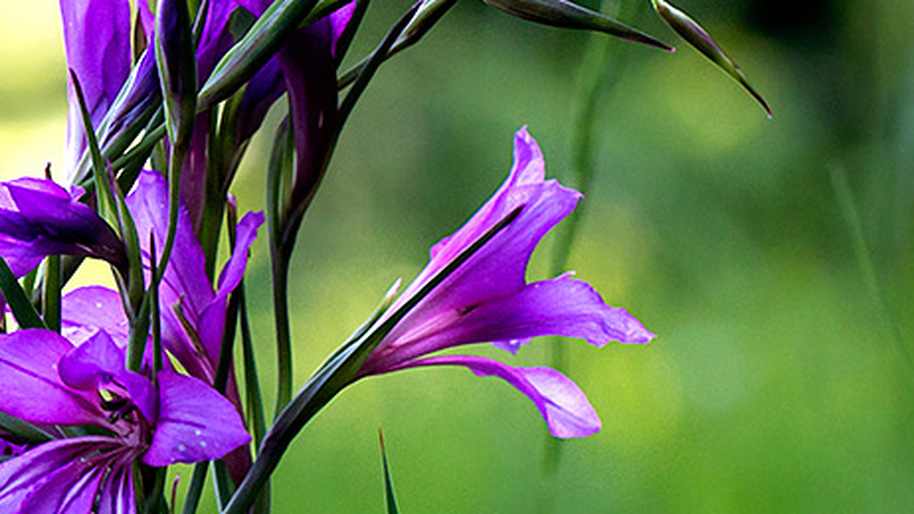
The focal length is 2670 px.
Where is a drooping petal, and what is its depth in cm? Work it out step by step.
Pixel: (537, 390)
Edges: (420, 360), (600, 424)
Span in the image = √((600 − 420)² + (424 − 360)²) = 191 px
Physical span ≈ 2.5 cm
Distance = focal length × physical span ÷ span in the image = 2670 × 2.5 ÷ 191 = 34.9 cm
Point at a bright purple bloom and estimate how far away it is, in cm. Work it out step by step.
Pixel: (507, 299)
Edges: (517, 131), (550, 433)
Span in the image = √((550 − 517)² + (433 − 131)²) = 304 px
Physical span ≈ 4.0 cm
Distance = focal length × physical span ÷ span in the image = 2670 × 4.0 ÷ 304 = 35.1 cm
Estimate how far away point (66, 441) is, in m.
0.326
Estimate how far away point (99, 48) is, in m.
0.356
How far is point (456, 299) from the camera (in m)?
0.356
